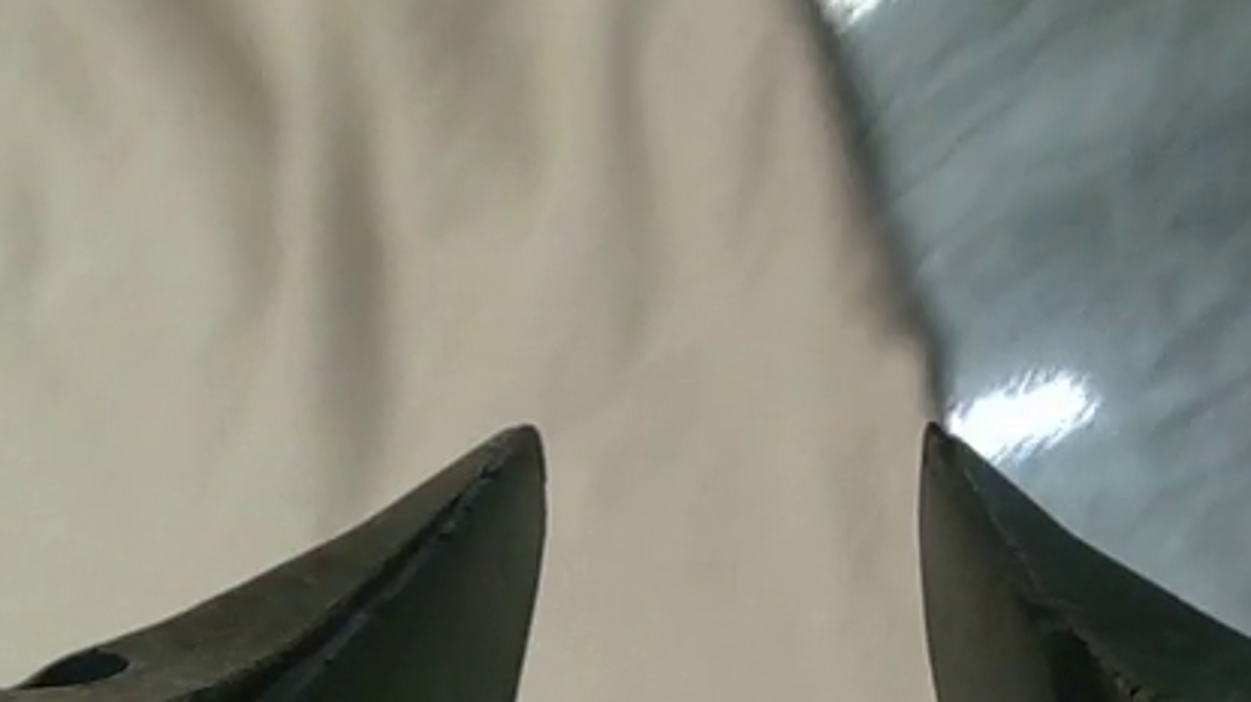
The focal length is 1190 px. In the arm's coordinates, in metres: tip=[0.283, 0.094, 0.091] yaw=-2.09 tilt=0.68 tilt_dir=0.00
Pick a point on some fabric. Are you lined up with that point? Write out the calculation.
Fabric: pixel (305, 94)
Where the gripper would land if it went straight down: (908, 298)
Gap right in the image ≈ -0.135 m
Gap up in the image ≈ 0.033 m
Image right, in the arm's axes = (cos(yaw), sin(yaw)) = (cos(-2.09), sin(-2.09)) = (-0.496, -0.868)
Image up, in the arm's axes = (-sin(yaw), cos(yaw)) = (0.868, -0.496)
Move = gap right * image right + gap up * image up = -0.135 * (-0.496, -0.868) + 0.033 * (0.868, -0.496) = (0.096, 0.101) m
Target = tip + move = (0.283, 0.094) + (0.096, 0.101) = (0.379, 0.195) m
Distance to move = sqrt(0.096^2 + 0.101^2) = 0.139 m
Lined up (within 0.02 m)? 0.139 >= 0.02, so no
